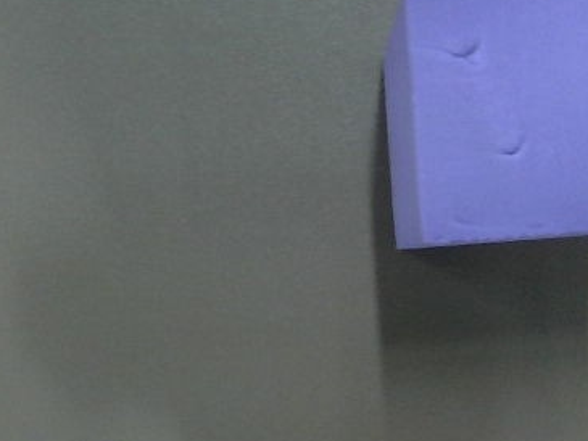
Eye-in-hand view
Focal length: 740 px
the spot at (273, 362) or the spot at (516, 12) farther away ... the spot at (273, 362)
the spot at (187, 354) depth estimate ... 0.223 m
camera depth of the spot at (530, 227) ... 0.162 m
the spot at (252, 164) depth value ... 0.225 m
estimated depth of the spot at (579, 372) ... 0.220 m
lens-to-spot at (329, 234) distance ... 0.223 m
